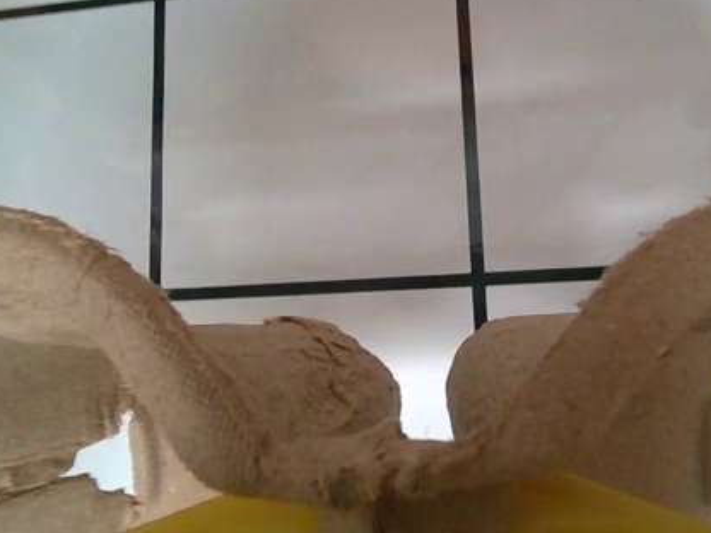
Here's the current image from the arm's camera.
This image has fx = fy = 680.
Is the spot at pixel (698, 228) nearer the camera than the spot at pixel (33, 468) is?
yep
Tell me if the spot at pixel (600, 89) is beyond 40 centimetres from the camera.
nope
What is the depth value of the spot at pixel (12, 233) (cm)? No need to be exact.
7
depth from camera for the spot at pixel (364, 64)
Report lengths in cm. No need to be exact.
21
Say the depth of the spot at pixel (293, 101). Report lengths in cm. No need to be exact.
21
